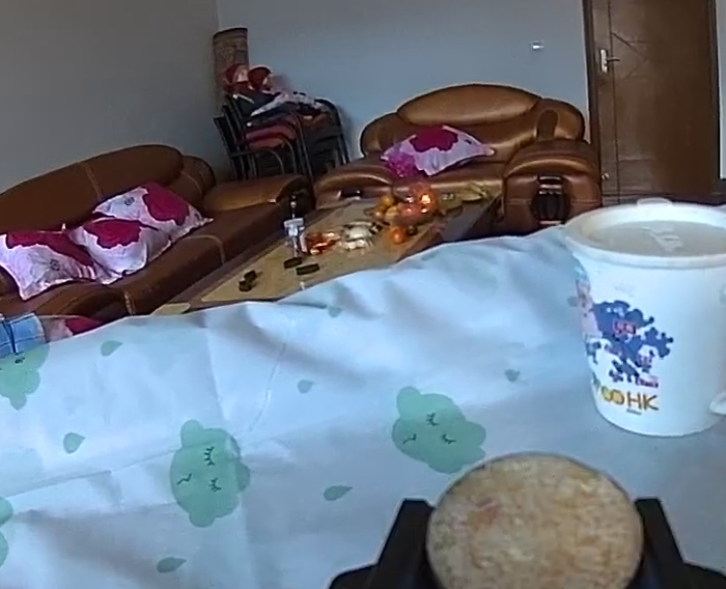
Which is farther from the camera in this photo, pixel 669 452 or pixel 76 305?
pixel 76 305

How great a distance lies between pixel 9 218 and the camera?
2.471 meters

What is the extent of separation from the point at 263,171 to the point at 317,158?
0.357 m

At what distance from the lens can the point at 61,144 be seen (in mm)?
3068

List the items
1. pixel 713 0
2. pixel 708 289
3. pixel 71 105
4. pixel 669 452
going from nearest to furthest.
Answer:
pixel 708 289, pixel 669 452, pixel 71 105, pixel 713 0

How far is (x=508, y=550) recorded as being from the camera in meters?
0.093

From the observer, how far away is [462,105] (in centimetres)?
367.8

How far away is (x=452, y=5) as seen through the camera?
3.904 m

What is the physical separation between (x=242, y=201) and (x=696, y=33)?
3.019 m

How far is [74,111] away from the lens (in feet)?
10.322

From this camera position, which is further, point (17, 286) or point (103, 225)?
point (103, 225)

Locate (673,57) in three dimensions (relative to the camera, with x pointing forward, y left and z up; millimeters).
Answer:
(3601, -1931, 1619)

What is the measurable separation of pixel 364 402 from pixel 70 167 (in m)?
3.072

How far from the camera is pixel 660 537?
8.9 cm

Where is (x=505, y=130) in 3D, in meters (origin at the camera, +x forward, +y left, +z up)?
(3.545, -0.792, 0.965)

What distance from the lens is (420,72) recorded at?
410.3 cm

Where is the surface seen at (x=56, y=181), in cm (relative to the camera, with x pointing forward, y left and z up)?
(279.4, 151.2, 55.6)

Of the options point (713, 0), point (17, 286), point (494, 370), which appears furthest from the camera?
point (713, 0)

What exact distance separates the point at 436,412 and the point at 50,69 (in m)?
3.401

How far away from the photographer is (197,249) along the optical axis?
272.4 cm

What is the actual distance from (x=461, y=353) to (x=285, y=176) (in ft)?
11.190

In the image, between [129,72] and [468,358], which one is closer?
[468,358]

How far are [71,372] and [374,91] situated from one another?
13.624 feet
